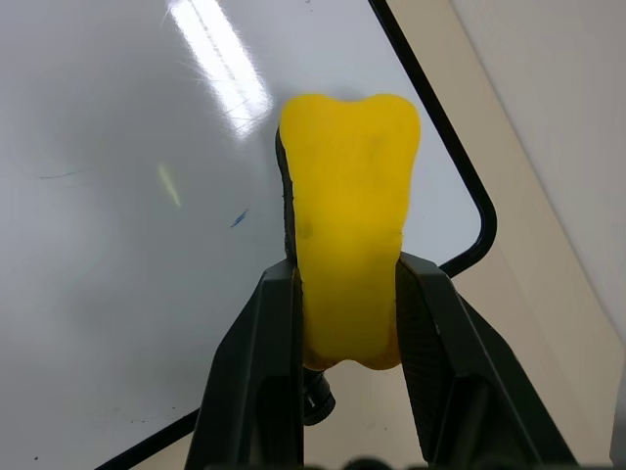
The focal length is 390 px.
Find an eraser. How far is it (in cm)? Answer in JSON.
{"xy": [348, 224], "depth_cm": 9.1}
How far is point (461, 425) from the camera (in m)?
0.066
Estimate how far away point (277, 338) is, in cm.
6.7
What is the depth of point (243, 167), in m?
0.115
